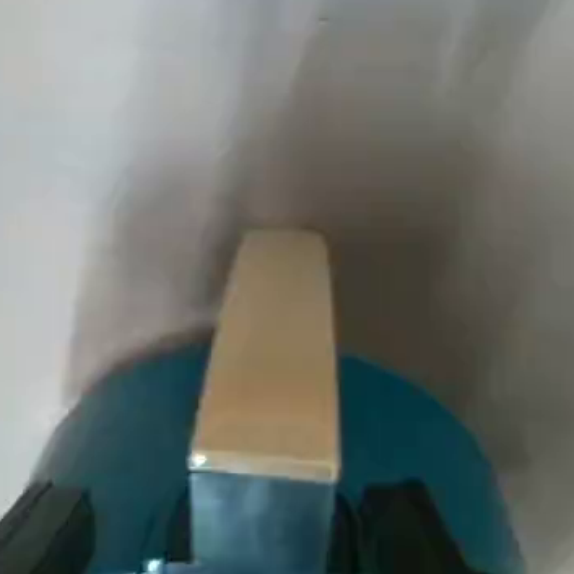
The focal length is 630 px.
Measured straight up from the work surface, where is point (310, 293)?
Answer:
2.2 inches
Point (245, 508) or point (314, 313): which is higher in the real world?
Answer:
point (245, 508)
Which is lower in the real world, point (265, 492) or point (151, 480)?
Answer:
point (151, 480)
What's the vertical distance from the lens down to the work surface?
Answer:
9.0 inches
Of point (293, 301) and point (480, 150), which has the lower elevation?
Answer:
point (480, 150)
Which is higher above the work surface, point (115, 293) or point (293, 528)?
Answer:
point (293, 528)
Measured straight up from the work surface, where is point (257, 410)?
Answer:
4.3 inches
